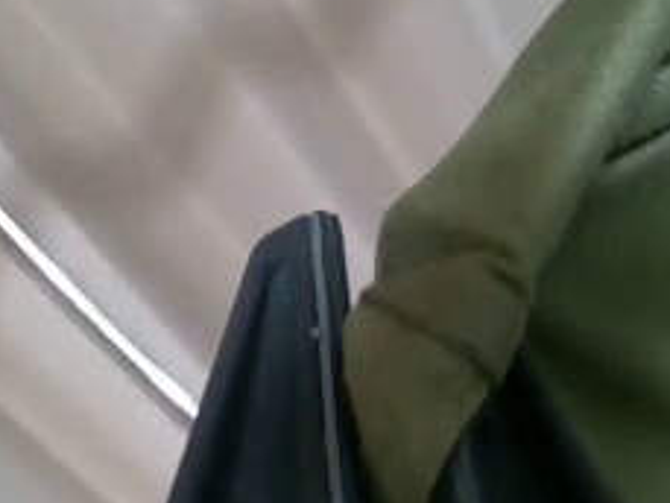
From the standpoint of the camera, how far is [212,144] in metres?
0.65

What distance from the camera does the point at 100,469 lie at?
71.1cm

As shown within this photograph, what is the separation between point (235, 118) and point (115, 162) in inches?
3.45

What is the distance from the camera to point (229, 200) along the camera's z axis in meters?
0.67

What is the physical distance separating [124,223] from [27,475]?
0.21 metres

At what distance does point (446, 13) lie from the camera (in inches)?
26.66

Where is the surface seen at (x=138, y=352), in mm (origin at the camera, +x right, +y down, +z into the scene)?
(-143, 73, 681)

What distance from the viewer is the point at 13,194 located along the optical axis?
593 mm

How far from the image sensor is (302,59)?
0.66 metres

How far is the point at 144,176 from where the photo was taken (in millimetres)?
628

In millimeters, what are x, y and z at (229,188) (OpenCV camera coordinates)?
(-76, -44, 669)

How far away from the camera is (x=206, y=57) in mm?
616

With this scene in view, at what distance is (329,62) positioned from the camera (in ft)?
2.20

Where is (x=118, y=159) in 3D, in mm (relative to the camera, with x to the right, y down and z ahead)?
(-142, -60, 615)
